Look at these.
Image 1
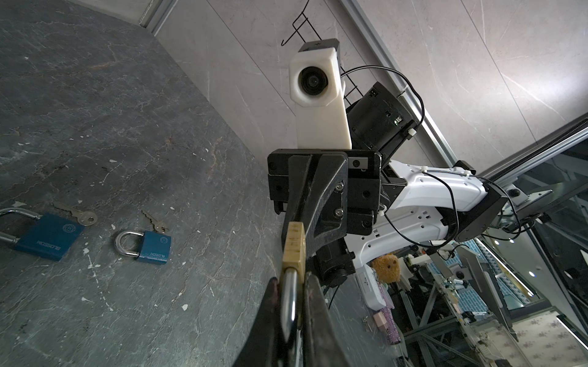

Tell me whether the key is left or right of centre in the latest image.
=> left
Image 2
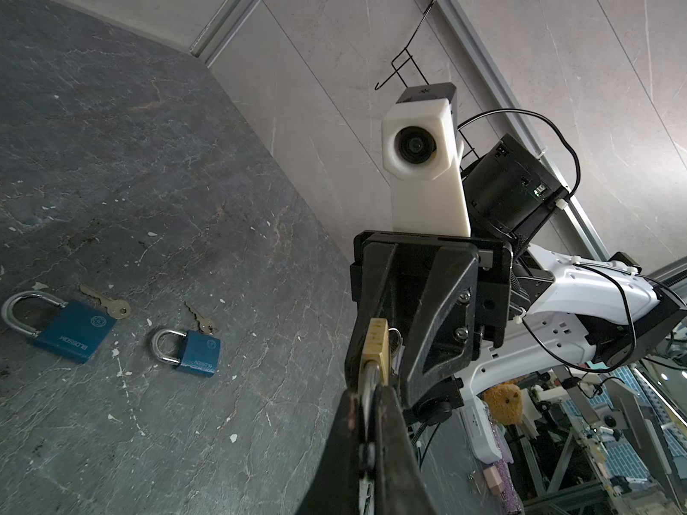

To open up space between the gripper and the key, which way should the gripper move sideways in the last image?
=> right
